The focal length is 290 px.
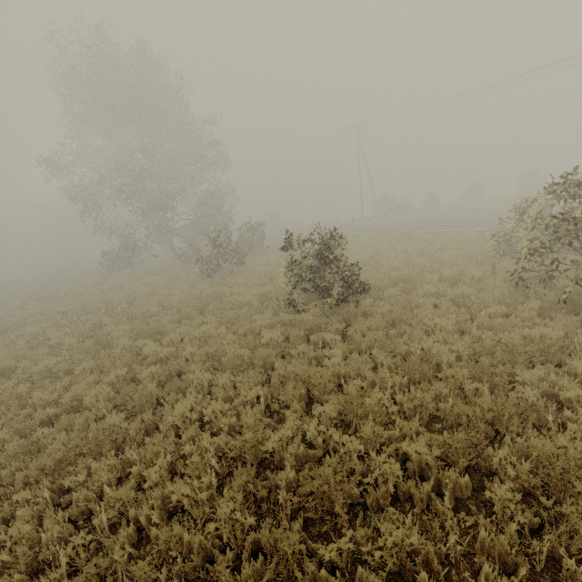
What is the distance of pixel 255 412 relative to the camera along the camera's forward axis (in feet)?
17.2

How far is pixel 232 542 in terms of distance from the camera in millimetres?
3543

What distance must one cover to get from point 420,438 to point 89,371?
8648mm

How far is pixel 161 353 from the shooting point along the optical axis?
8984mm

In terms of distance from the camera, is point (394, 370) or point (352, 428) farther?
point (394, 370)

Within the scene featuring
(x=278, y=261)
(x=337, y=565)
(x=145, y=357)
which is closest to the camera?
(x=337, y=565)

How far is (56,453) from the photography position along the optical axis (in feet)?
16.8

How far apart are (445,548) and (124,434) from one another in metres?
5.55

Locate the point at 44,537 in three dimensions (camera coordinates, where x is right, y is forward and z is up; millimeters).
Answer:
(-3283, 3869, -3283)

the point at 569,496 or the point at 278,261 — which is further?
the point at 278,261

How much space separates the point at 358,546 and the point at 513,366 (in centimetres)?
465

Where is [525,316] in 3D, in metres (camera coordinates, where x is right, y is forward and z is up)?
(5.85, 7.27, -0.65)

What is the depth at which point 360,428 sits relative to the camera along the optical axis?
16.8 ft

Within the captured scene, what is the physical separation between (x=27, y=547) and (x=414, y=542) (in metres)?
4.77

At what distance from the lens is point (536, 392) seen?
4.70m

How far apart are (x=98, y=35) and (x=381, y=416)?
30482 millimetres

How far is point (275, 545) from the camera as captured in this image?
138 inches

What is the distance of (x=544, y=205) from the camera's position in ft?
36.1

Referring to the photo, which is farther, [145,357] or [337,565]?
[145,357]

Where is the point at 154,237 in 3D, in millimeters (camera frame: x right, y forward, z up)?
(-11552, 24562, 4490)

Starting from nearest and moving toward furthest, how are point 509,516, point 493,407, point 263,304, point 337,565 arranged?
point 337,565 < point 509,516 < point 493,407 < point 263,304

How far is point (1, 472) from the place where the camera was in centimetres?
511
